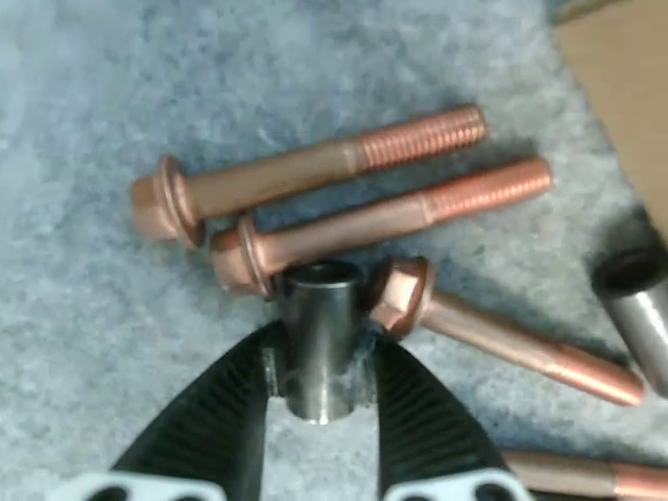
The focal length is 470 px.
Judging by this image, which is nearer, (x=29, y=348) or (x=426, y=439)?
(x=426, y=439)

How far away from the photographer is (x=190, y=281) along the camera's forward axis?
112mm

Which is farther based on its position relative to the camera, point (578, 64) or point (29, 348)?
point (29, 348)

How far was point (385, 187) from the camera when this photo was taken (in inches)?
4.14

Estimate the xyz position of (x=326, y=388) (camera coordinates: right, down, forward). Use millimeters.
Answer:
(-4, 30, 103)

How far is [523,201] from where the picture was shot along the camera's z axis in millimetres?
106

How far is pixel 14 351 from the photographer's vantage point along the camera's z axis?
118 mm

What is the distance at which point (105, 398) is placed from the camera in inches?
4.80

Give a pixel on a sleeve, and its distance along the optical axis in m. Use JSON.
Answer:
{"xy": [318, 314], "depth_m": 0.100}

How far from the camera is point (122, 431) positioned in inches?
4.92

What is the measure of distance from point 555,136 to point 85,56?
0.10m

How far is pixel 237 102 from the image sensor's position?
0.329ft

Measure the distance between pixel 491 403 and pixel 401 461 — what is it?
0.154 ft

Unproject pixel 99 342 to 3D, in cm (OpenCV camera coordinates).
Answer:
(-6.1, 2.3, 11.7)

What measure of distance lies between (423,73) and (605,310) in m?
0.07

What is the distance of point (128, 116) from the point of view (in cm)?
10.1

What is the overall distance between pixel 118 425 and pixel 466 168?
0.359ft
